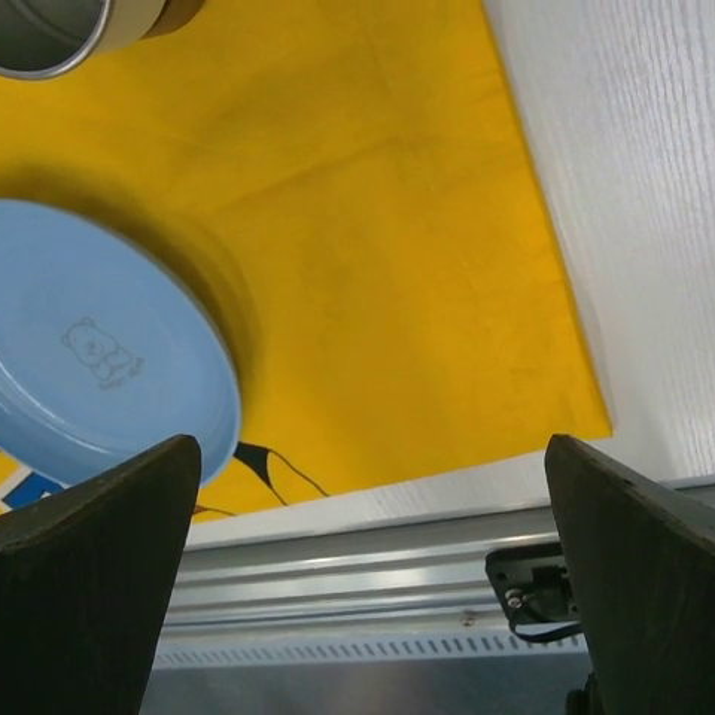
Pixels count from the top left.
1. A vertical line starts at the photo's centre and slides sideways. To reach a side edge without ever crossing the blue plate seen at column 55, row 335, which way should it slide, left or right?
right
2. Coming at the metal-lined cup seen at column 17, row 37 from the side opposite the gripper: is that from the left or right in the image?
left
3. Would cropping away the right half of this picture keep the metal-lined cup seen at column 17, row 37 in view?
yes
4. Bucketing x into two bins where bin 0 is the right half, which does the part of the blue plate seen at column 55, row 335 fall in, column 1 or column 0?
column 1
